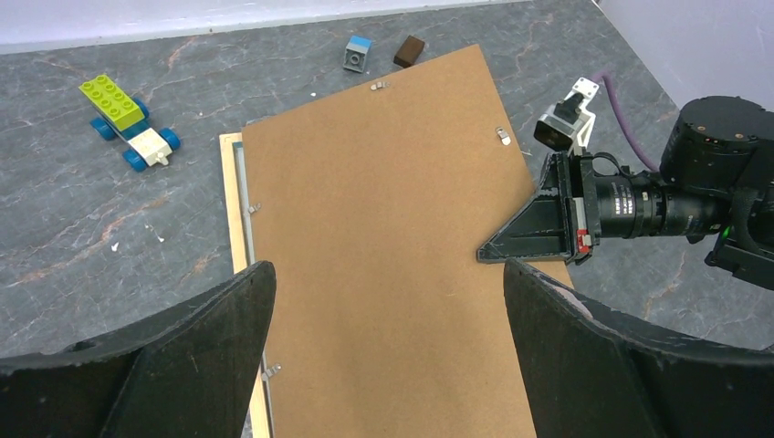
From the jaws, how far left or right is the toy brick car?
30.5 centimeters to the left
Based on this wrist cam shot, is the small metal clip at pixel column 275, row 369 left of where the TCP is now? Answer yes or no.
yes
how much further does the gripper need to advance to be level with the brown board at pixel column 388, row 180
21.6 centimeters
